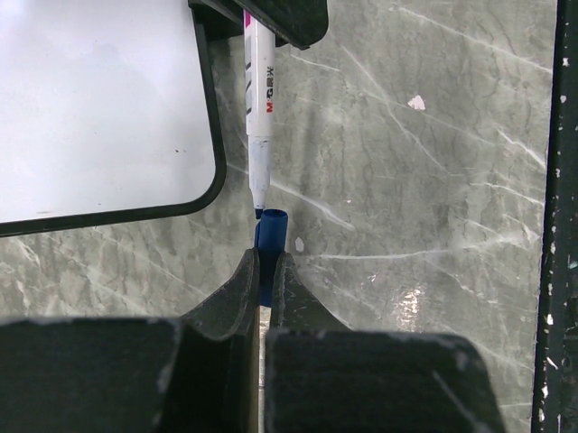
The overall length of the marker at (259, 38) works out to 66 mm.
